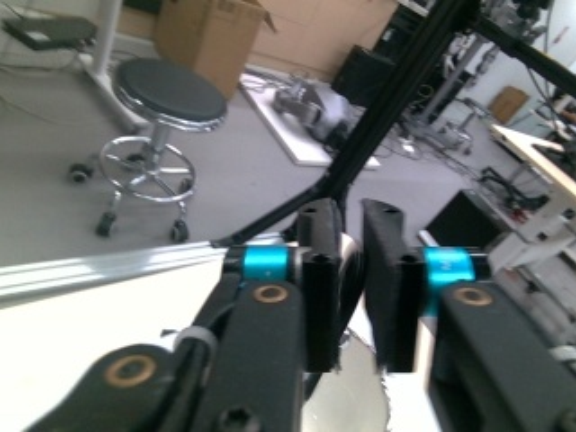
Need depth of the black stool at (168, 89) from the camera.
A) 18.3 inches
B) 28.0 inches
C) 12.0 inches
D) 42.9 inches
D)
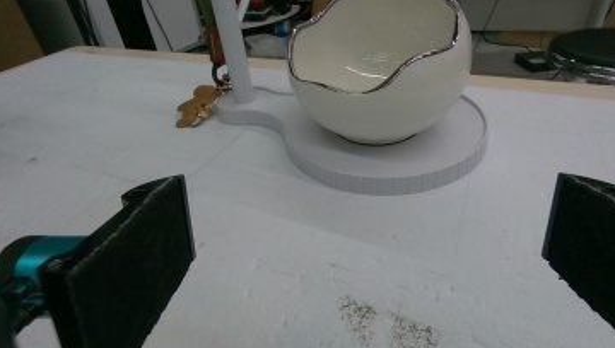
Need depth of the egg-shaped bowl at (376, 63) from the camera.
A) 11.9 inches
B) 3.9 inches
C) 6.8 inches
A)
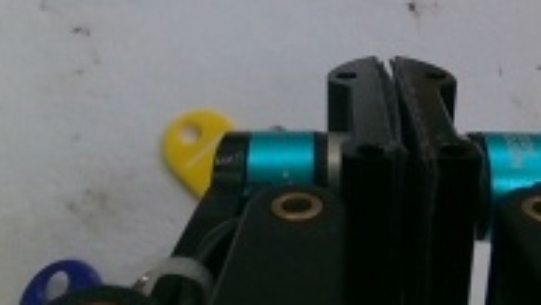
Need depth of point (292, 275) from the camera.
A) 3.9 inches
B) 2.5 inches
B)
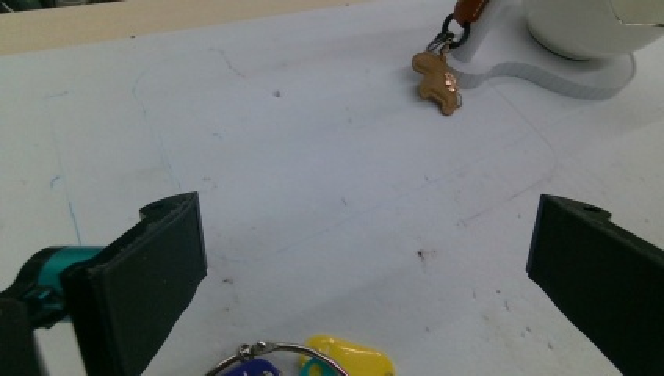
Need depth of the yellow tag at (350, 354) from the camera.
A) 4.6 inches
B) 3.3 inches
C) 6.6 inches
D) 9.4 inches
C)
